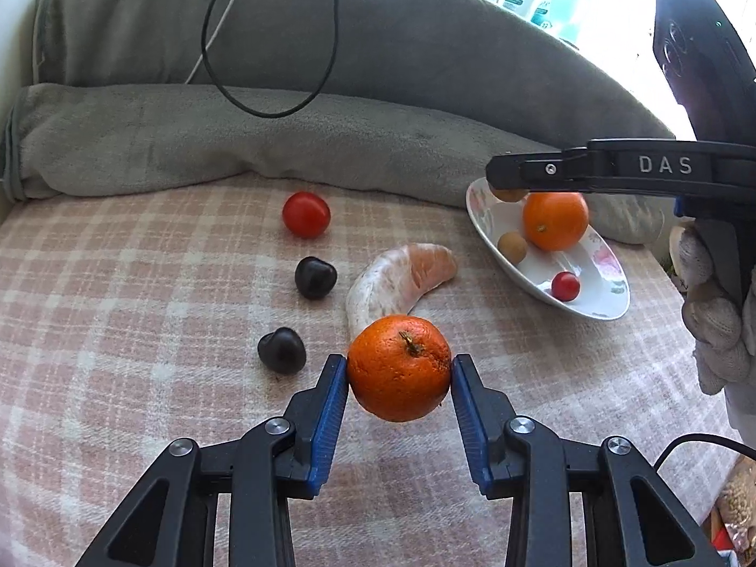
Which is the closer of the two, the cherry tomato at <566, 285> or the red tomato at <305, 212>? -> the red tomato
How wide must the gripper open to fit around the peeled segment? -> 0.038 m
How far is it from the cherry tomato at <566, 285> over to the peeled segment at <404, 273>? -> 0.138 m
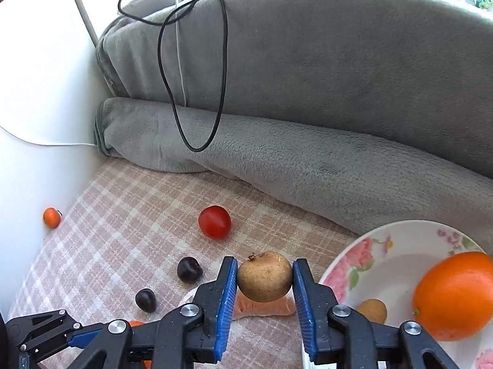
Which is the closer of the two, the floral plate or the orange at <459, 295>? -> the orange
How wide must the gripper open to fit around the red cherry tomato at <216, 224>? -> 0.031 m
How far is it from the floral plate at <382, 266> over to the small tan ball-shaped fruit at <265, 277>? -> 0.114 m
